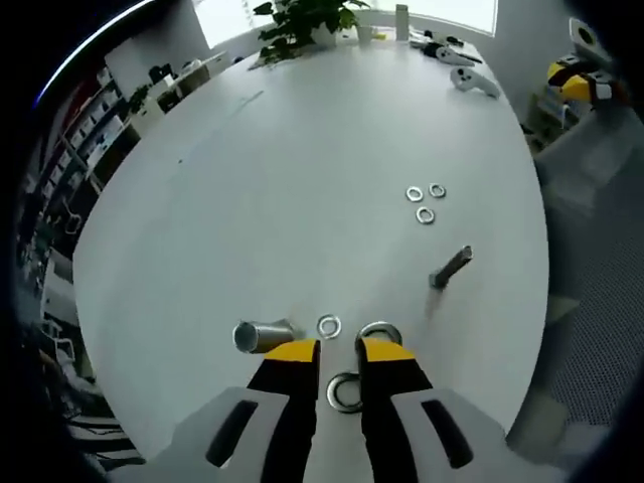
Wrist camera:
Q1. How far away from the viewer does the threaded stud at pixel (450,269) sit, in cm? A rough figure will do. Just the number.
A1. 13

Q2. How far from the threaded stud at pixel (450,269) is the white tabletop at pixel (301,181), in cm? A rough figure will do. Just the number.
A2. 18

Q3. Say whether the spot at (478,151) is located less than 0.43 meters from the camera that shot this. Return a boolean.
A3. True

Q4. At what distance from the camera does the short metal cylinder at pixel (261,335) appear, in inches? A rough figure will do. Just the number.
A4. 4

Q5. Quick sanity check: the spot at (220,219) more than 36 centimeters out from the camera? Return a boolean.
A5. False

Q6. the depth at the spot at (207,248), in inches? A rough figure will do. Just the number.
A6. 8

